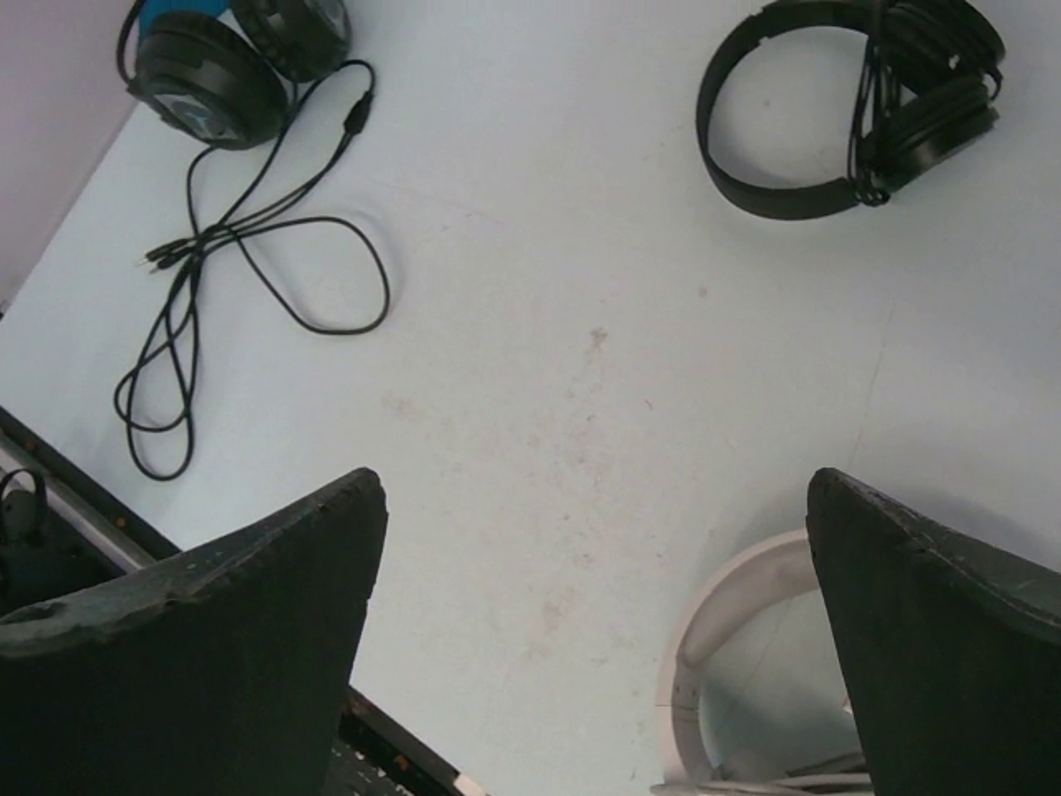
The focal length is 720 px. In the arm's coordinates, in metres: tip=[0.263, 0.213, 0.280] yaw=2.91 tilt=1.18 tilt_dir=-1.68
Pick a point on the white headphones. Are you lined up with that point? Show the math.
White headphones: pixel (768, 576)
Where the gripper would land, going straight down: (737, 556)
Offset right in the image: about 0.017 m
Offset up in the image: about -0.011 m
Image right, in the arm's axes = (cos(yaw), sin(yaw)) = (cos(2.91), sin(2.91)) = (-0.973, 0.230)
Image up, in the arm's axes = (-sin(yaw), cos(yaw)) = (-0.230, -0.973)
Move = offset right * image right + offset up * image up = 0.017 * (-0.973, 0.230) + (-0.011) * (-0.230, -0.973) = (-0.014, 0.015) m
Target = tip + move = (0.263, 0.213) + (-0.014, 0.015) = (0.249, 0.228) m
Distance to move = sqrt((-0.014)^2 + 0.015^2) = 0.021 m
Lined up (within 0.02 m)? 0.021 >= 0.02, so no
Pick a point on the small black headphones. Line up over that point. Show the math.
Small black headphones: pixel (934, 50)
Where the gripper would land, going straight down: (737, 556)
Offset right in the image: about 0.126 m
Offset up in the image: about 0.260 m
Image right, in the arm's axes = (cos(yaw), sin(yaw)) = (cos(2.91), sin(2.91)) = (-0.973, 0.230)
Image up, in the arm's axes = (-sin(yaw), cos(yaw)) = (-0.230, -0.973)
Move = offset right * image right + offset up * image up = 0.126 * (-0.973, 0.230) + 0.260 * (-0.230, -0.973) = (-0.182, -0.224) m
Target = tip + move = (0.263, 0.213) + (-0.182, -0.224) = (0.081, -0.011) m
Distance to move = sqrt((-0.182)^2 + (-0.224)^2) = 0.289 m
Lined up already (within 0.02 m)? 0.289 >= 0.02, so no
